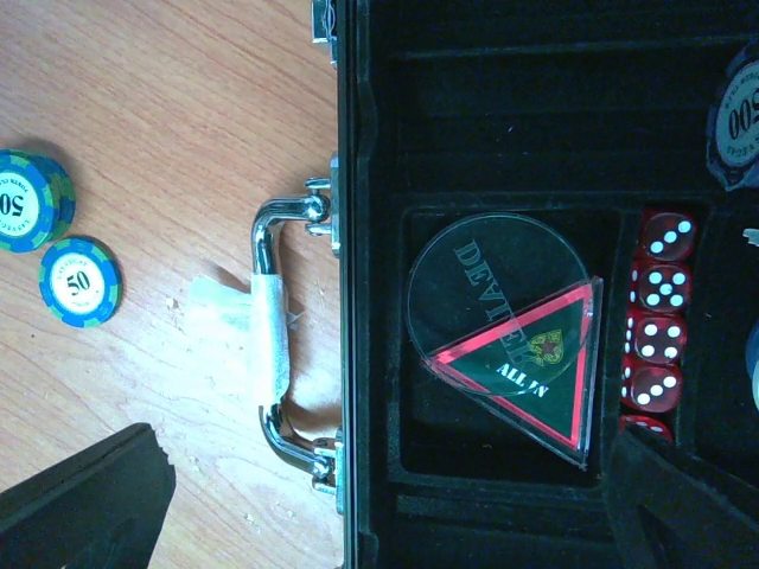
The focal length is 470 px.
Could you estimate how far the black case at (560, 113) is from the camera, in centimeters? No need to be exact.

15 cm

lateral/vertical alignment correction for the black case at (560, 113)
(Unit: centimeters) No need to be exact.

right by 6 cm and up by 6 cm

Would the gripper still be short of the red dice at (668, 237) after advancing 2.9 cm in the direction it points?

yes

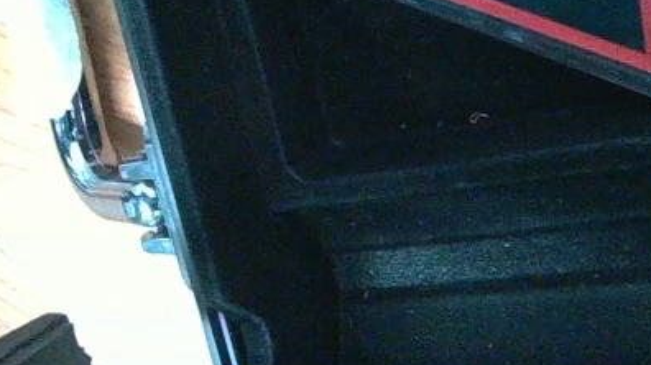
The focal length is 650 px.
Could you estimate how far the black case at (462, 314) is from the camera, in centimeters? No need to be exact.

12 cm

